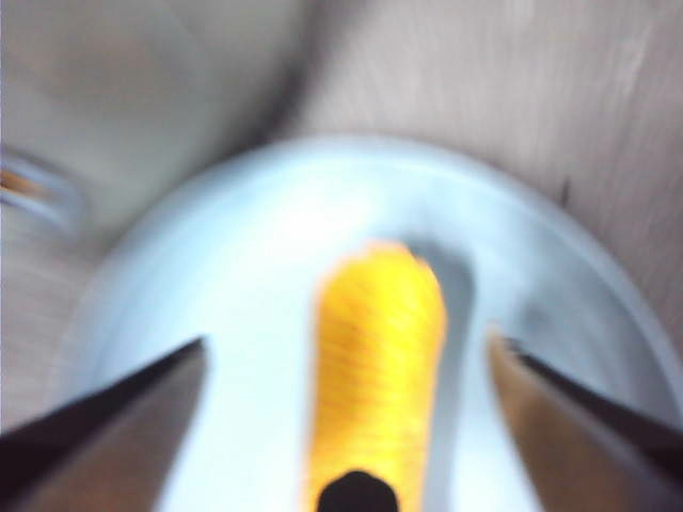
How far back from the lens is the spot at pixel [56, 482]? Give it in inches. around 3.1 in
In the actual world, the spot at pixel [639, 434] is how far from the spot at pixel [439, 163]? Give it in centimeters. around 9.5 cm
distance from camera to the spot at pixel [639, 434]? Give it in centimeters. around 8.5 cm
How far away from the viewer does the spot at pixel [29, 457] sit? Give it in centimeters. around 7.2 cm
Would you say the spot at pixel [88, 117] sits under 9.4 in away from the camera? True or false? true
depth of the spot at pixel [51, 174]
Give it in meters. around 0.134 m
